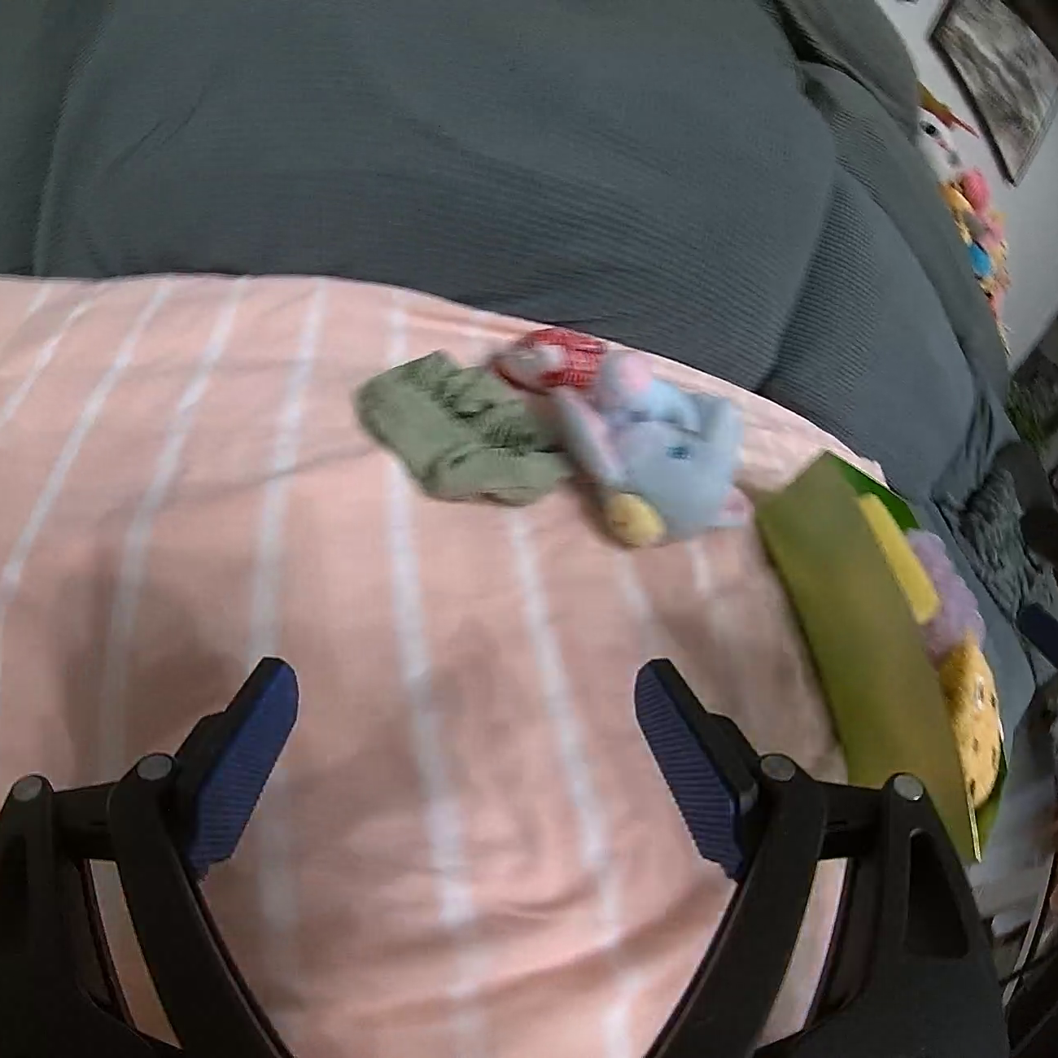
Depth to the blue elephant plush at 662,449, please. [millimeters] ~221 mm
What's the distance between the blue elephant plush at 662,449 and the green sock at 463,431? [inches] ~3.7 in
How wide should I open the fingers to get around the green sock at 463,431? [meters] ~0.061 m
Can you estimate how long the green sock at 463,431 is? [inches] ~3.6 in
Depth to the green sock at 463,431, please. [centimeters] ~22.7 cm
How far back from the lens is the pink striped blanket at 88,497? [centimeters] ~16.2 cm
